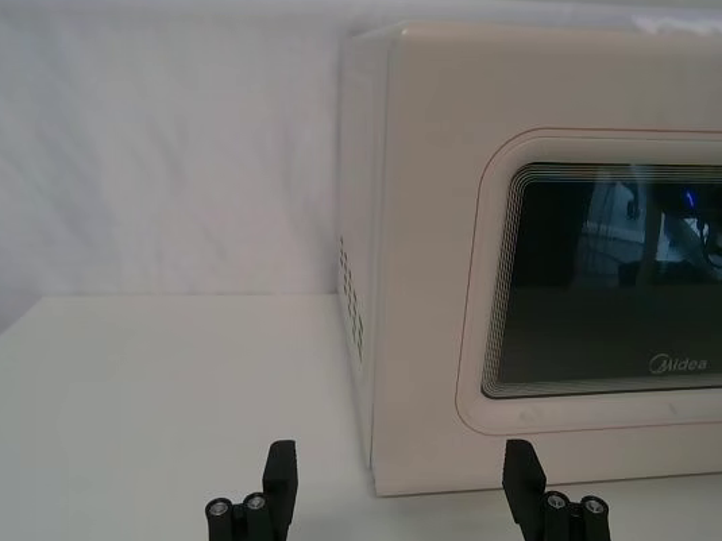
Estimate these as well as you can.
1. Is the spot at pixel column 193, row 335 nearer to the camera than the spot at pixel column 556, row 96, or the other way round?
the spot at pixel column 556, row 96
2. Camera distance of the spot at pixel column 531, row 120?
0.215 metres
3. In this picture, how far from the camera is the spot at pixel column 320, row 525?
0.293 metres
